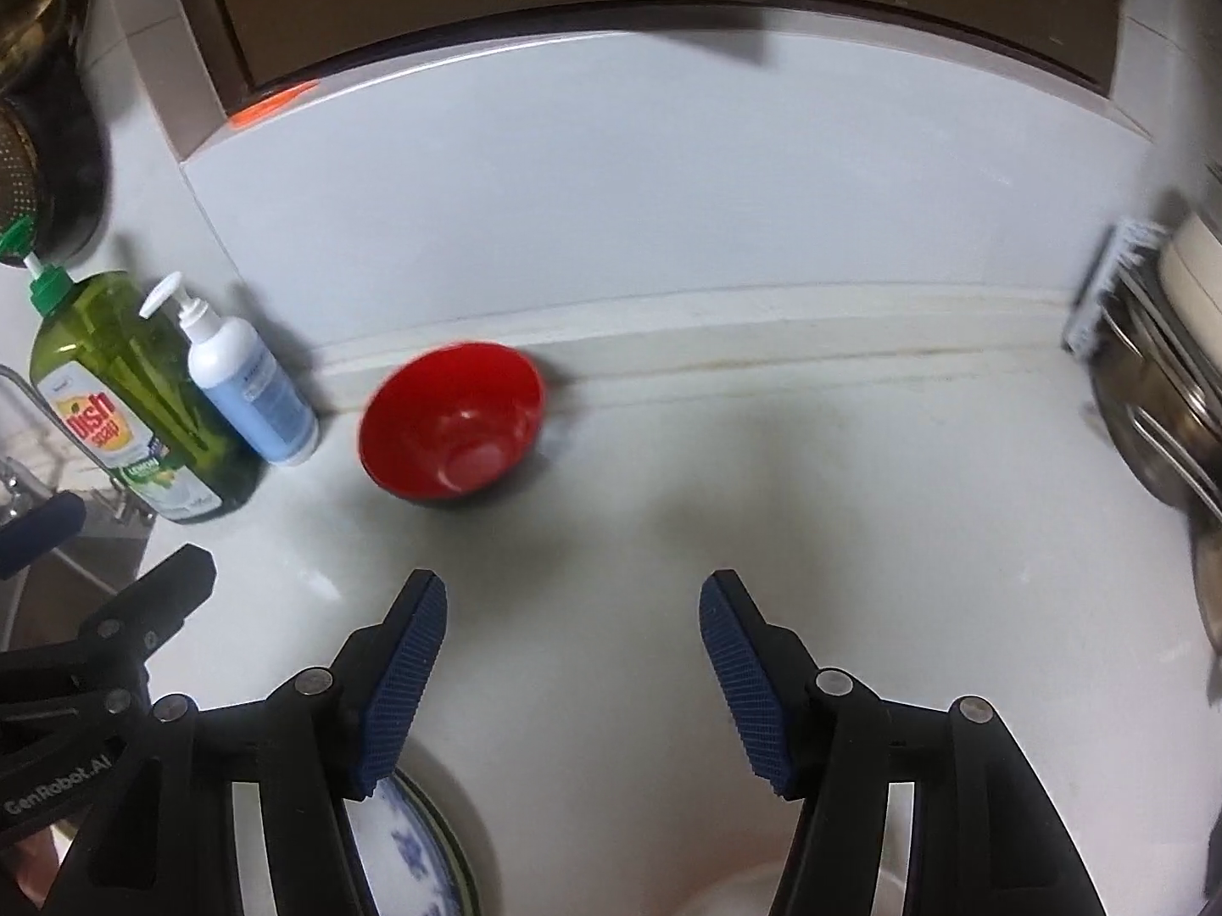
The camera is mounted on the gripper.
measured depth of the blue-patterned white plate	18.1 cm
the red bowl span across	12.1 cm
